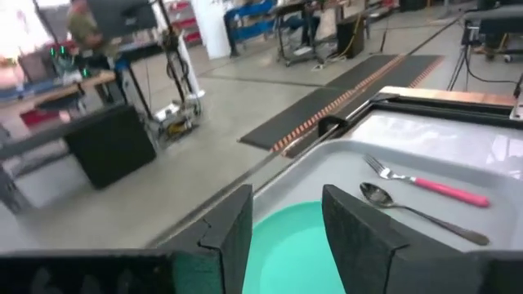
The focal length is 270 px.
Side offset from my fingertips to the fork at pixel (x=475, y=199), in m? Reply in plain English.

In the left-right direction, the fork at pixel (x=475, y=199) is displaced from the claw by 0.298 metres right.

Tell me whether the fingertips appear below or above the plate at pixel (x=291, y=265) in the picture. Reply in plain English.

In the picture, the fingertips are above the plate at pixel (x=291, y=265).

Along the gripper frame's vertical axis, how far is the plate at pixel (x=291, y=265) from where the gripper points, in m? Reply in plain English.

The gripper's vertical error to the plate at pixel (x=291, y=265), expressed in its own frame, is 0.211 metres down.

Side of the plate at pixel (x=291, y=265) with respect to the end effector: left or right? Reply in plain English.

To reach the plate at pixel (x=291, y=265), the hand has to go right.

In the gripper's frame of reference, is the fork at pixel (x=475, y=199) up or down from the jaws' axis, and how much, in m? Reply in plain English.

The up/down move of the end effector in its own frame that lines it up with the fork at pixel (x=475, y=199) is 0.144 metres down.

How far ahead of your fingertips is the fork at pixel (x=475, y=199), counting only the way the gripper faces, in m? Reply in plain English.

Along the gripper's pointing direction, the fork at pixel (x=475, y=199) lies ahead of the fingertips by 0.239 metres.

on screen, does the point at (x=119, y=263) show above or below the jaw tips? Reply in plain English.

The point at (x=119, y=263) appears below the jaw tips in the camera image.

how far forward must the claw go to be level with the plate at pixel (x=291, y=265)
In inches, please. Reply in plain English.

The forward distance from the fingertips along the gripper's axis to the plate at pixel (x=291, y=265) is 7.2 inches.

